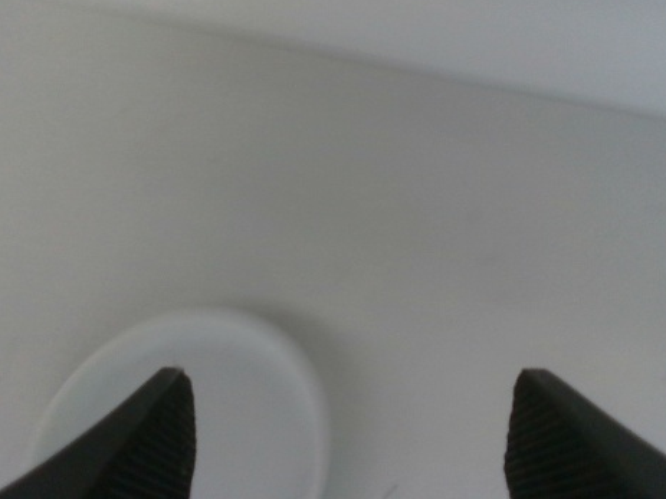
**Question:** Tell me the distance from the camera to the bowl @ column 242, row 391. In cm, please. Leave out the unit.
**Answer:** 42.8

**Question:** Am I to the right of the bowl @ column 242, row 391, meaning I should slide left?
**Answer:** yes

